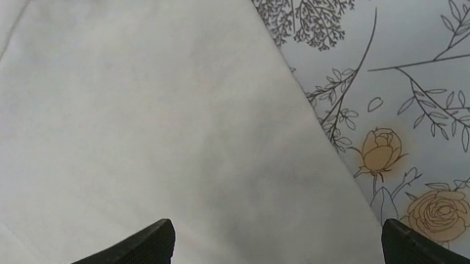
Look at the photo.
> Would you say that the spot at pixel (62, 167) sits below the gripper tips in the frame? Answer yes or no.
no
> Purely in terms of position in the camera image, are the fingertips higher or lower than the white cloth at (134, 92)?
lower
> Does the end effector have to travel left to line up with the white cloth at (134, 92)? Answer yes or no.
yes
